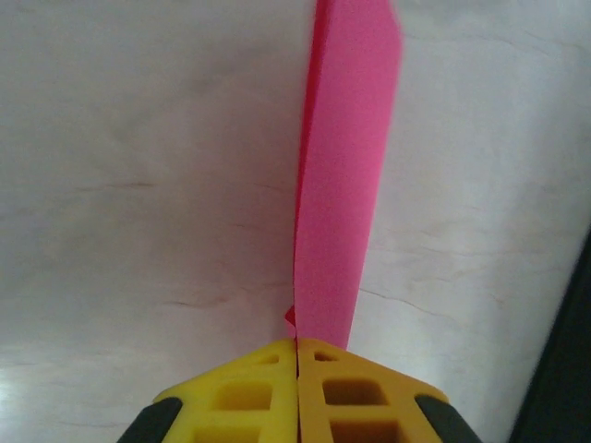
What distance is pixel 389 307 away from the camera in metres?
0.19

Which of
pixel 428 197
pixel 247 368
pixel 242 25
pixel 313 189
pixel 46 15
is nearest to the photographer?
pixel 247 368

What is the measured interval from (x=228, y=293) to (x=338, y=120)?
85 mm

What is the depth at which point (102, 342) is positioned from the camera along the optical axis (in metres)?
0.13

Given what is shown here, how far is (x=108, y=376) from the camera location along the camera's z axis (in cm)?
13.1

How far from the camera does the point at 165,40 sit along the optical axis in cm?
11.8

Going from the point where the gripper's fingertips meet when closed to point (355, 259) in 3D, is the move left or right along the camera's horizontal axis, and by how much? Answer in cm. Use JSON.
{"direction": "right", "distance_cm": 2.9}

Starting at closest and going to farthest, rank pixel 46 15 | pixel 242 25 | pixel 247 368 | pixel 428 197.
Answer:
pixel 247 368 < pixel 46 15 < pixel 242 25 < pixel 428 197

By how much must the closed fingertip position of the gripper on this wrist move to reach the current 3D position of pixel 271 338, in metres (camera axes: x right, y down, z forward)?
(-0.010, 0.016, 0.067)

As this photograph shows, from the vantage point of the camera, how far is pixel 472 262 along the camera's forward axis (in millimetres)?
213

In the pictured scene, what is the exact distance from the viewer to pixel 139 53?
11.6 centimetres

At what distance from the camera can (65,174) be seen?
0.371ft

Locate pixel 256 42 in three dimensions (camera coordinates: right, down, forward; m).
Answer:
(-0.013, -0.066, 0.132)

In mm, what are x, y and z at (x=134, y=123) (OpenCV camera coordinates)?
(-52, -33, 119)

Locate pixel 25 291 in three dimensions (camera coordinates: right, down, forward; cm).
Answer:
(-8.5, 2.2, 11.4)

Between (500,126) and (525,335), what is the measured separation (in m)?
0.15

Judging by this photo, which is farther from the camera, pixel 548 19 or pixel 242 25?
pixel 548 19

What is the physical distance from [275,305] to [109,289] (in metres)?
0.07

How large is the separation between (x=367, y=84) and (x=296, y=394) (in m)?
0.13

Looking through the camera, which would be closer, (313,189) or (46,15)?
(46,15)

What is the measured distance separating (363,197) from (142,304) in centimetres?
10.3

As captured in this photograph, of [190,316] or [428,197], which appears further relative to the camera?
[428,197]

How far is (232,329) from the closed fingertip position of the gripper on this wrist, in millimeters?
64

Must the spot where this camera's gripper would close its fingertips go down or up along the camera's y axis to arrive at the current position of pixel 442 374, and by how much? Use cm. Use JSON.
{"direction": "down", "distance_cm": 5.8}

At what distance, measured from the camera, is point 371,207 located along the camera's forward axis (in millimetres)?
171

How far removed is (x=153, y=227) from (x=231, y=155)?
0.04 m

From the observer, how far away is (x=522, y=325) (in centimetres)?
25.2
